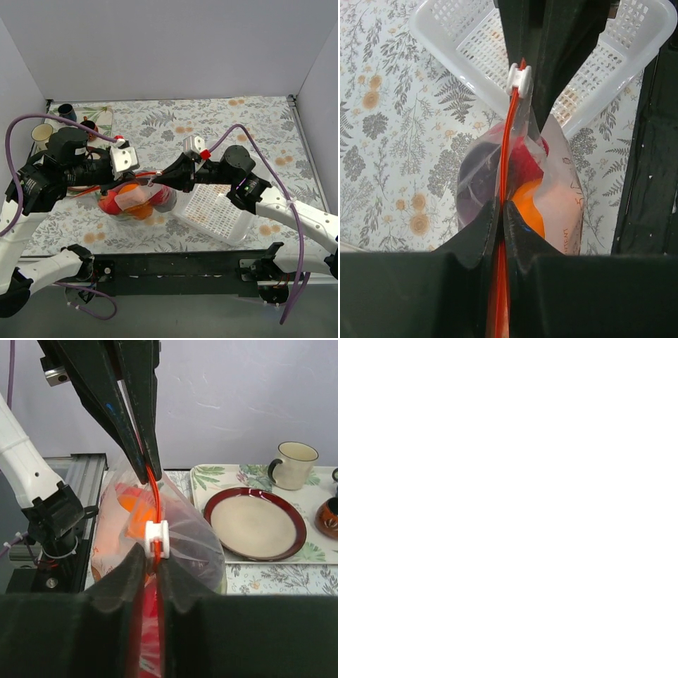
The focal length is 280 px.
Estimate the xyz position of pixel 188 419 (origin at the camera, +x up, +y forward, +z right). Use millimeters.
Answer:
(226, 701, 48)

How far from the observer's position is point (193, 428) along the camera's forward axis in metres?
0.720

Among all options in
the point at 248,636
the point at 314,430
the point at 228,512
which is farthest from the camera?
the point at 314,430

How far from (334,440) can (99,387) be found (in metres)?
0.785

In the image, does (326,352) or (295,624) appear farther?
(326,352)

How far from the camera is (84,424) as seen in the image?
2.254ft

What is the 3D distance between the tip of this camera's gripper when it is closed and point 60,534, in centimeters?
32.1

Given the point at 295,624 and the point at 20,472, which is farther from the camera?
the point at 20,472

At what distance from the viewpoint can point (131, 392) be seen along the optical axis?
0.142 m

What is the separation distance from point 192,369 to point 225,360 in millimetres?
75

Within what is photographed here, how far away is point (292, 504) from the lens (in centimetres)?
64.8

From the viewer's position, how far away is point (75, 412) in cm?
66.3

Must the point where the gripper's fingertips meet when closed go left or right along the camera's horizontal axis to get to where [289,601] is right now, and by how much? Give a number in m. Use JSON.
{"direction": "right", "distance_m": 0.025}

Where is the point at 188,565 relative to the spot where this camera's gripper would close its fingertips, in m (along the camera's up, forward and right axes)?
(-0.012, 0.013, 0.021)

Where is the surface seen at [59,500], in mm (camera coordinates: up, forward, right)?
(13, 419, -170)

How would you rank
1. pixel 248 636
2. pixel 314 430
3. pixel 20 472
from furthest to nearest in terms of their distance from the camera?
pixel 314 430 → pixel 20 472 → pixel 248 636

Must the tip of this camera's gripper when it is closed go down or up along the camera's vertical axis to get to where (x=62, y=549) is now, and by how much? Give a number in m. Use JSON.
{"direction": "down", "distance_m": 0.051}

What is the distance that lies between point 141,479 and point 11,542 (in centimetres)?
46.7

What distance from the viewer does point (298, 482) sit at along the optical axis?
0.666 m

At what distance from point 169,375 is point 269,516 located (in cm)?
38.3

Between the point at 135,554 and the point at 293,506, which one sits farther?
the point at 293,506

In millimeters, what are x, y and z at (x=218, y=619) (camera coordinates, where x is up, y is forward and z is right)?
(-13, 32, 6)

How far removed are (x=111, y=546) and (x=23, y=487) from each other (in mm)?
280

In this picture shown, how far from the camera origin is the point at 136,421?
151 mm

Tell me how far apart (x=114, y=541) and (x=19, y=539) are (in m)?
0.449

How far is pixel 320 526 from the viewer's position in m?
0.577

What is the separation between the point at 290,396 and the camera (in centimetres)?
66.9
